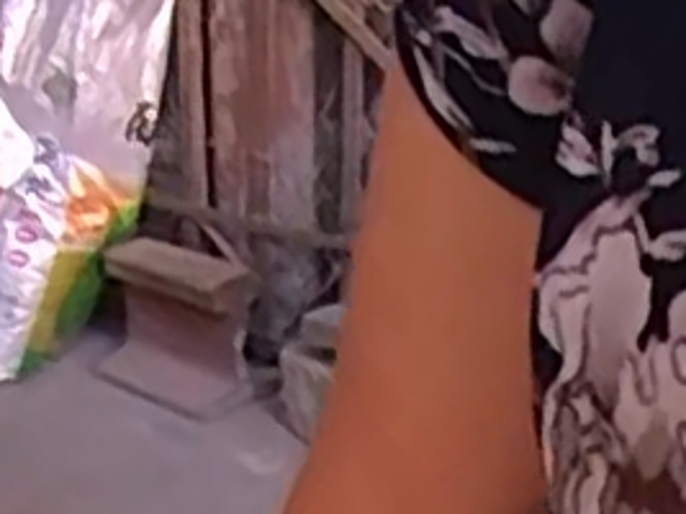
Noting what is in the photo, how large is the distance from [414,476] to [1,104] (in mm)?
1384

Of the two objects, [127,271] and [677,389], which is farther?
[127,271]

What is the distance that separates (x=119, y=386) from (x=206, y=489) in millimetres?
256

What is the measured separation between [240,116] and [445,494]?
1330mm

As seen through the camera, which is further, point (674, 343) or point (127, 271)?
point (127, 271)

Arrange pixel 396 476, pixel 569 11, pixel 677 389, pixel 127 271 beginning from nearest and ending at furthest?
pixel 677 389 → pixel 569 11 → pixel 396 476 → pixel 127 271

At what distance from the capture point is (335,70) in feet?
5.135

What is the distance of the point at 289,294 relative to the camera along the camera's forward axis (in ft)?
5.435

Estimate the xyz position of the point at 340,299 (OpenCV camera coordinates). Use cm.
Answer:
(-0.3, 4.3, 157.0)

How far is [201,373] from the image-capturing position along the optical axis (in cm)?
166.4

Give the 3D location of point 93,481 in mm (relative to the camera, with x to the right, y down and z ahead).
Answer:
(-247, 224, 1508)

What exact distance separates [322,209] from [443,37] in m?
1.340

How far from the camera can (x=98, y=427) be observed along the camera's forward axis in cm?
161.7

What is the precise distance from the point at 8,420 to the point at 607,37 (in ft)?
4.793

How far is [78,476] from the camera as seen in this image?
1513 mm

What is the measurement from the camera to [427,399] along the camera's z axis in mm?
313

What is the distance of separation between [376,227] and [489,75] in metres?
0.064

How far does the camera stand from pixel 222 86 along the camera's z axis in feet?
5.323

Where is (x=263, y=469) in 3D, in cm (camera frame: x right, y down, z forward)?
(-7.9, 21.0, 151.9)

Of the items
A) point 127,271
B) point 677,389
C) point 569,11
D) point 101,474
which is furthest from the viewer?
point 127,271

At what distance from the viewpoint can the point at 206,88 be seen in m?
1.684

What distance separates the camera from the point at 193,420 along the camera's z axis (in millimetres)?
1613

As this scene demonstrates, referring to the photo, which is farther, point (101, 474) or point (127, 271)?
point (127, 271)
